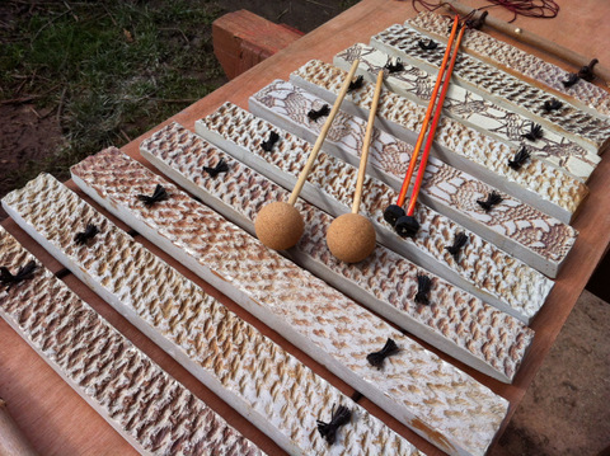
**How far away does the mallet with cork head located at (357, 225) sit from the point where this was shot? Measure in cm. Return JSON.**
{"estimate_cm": 89.7}

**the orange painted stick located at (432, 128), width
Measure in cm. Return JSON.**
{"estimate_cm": 0.7}

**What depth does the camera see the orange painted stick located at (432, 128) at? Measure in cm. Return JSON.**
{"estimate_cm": 105.6}

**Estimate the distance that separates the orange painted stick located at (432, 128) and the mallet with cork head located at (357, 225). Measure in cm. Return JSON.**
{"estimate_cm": 22.5}

